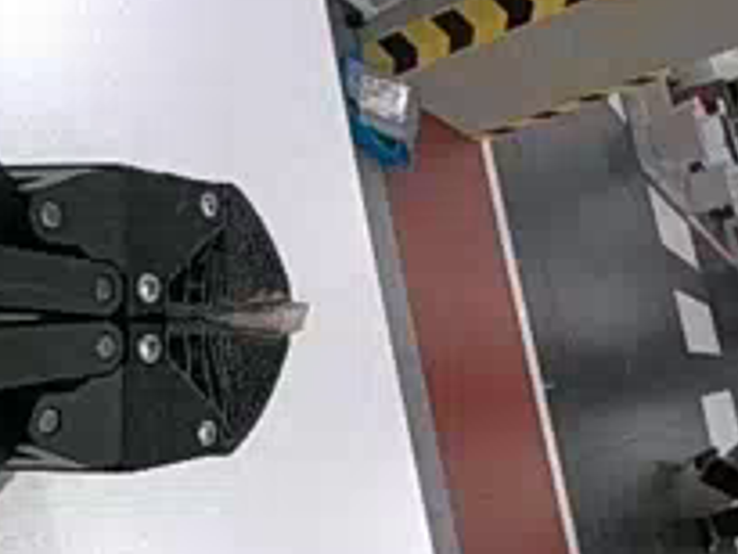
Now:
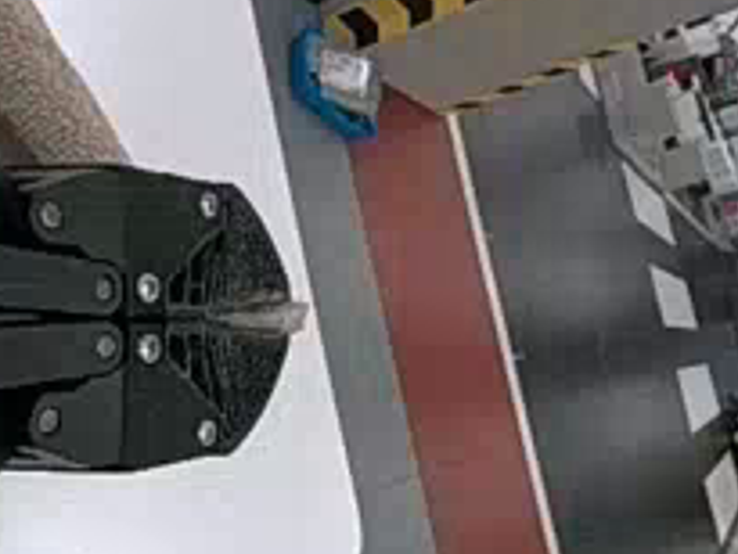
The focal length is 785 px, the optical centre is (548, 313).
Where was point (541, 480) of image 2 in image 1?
[570, 512]
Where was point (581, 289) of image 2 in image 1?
[609, 315]
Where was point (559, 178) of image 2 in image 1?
[588, 202]
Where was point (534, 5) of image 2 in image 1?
[575, 31]
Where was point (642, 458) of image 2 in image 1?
[668, 488]
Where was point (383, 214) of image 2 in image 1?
[418, 240]
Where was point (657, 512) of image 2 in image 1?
[680, 541]
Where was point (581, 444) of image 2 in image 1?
[609, 474]
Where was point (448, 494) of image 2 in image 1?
[479, 529]
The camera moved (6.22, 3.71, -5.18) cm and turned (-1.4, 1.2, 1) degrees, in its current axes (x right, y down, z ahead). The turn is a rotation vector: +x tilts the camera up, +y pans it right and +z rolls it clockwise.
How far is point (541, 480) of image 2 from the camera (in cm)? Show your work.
Match in image 1: (570, 512)
Lens distortion: small
Without the rotation = (570, 512) rotated by (1.4, -1.2, -1) degrees = (557, 491)
Parallax in x = 557 − 541 = 16 px
Pixels from centre = 557 − 548 = 9 px
Depth = (focal length × move right − pixels from centre × move ahead) / parallax = (785 × 6.22 − 9 × (-5.18)) / 16 = (4882.7 − (-46.62)) / 16 = 4929.32 / 16 = 308.1 cm
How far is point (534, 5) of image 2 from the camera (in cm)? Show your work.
Match in image 1: (575, 31)
Lens distortion: small
Without the rotation = (575, 31) rotated by (1.4, -1.2, -1) degrees = (554, 9)
Parallax in x = 554 − 534 = 20 px
Pixels from centre = 554 − 548 = 6 px
Depth = (focal length × move right − pixels from centre × move ahead) / parallax = (785 × 6.22 − 6 × (-5.18)) / 20 = (4882.7 − (-31.08)) / 20 = 4913.78 / 20 = 245.7 cm
